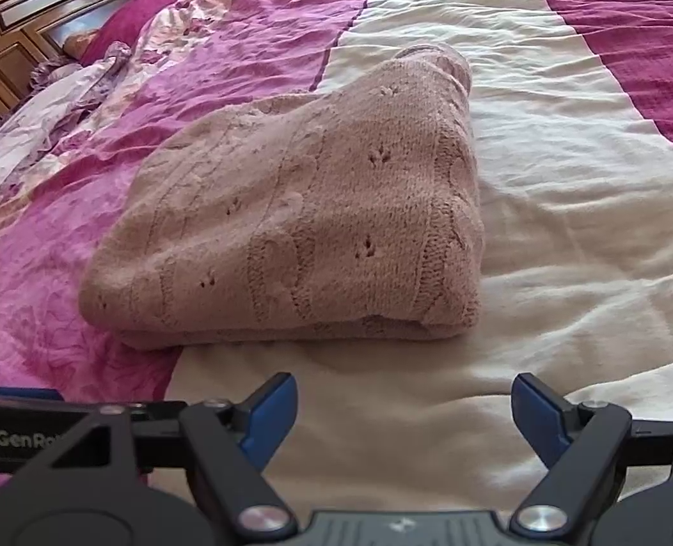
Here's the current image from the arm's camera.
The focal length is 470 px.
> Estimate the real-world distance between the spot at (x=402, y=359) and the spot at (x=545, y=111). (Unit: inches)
About 8.5 inches
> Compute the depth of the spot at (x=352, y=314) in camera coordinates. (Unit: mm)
About 188 millimeters
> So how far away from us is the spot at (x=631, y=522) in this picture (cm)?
About 4.8 centimeters
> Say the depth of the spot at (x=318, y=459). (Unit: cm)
About 18.5 centimeters
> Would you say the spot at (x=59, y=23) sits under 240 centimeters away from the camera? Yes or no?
Yes
